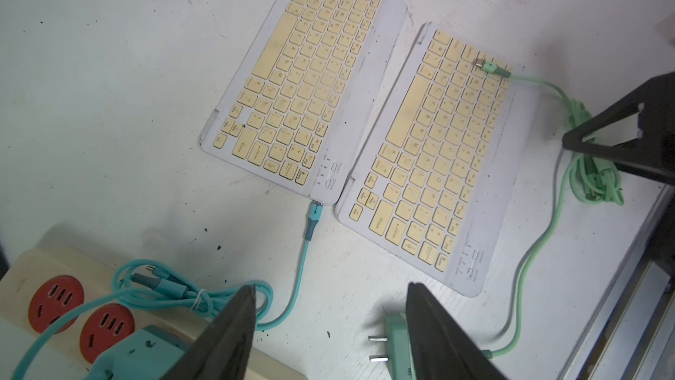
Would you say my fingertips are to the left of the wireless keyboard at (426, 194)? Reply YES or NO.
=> YES
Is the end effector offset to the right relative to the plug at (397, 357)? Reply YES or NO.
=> NO
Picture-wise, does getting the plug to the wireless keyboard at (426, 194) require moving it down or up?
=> up
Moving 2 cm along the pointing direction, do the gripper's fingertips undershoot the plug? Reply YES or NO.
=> YES
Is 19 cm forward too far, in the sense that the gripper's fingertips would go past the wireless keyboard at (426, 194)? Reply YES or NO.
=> YES
